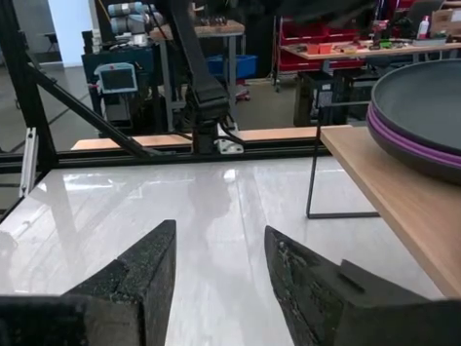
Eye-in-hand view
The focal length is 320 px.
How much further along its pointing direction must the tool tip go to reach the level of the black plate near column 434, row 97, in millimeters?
264
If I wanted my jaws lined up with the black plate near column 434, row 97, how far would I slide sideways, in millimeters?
right by 267
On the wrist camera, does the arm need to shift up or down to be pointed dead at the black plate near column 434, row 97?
up
